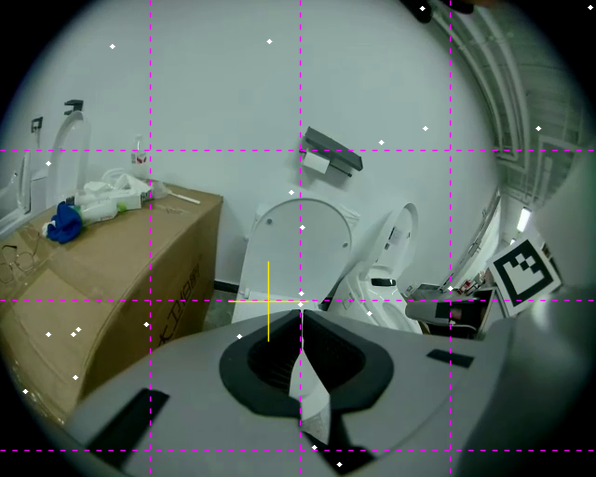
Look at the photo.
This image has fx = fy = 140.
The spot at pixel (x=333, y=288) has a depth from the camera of 106.4cm.
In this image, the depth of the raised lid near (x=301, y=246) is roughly 46.2cm.
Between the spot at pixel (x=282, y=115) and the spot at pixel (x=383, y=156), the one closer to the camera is the spot at pixel (x=282, y=115).
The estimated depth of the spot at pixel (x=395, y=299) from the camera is 79.4cm.
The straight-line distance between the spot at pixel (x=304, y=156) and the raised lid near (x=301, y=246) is 38.9cm.
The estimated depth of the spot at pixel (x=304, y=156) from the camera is 55.4cm.
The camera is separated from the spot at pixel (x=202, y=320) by 62.5cm.
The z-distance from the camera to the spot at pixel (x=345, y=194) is 71.4cm.
